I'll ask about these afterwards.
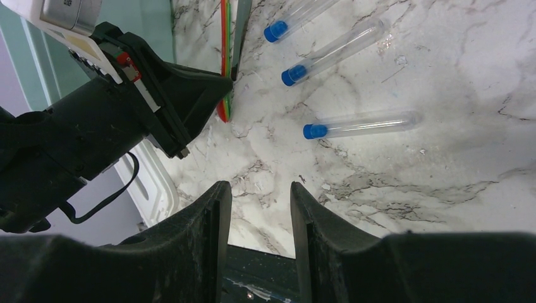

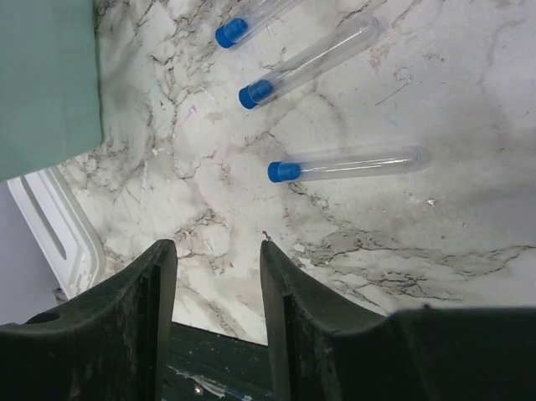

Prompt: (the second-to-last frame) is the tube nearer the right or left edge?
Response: right

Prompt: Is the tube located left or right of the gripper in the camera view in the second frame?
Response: right

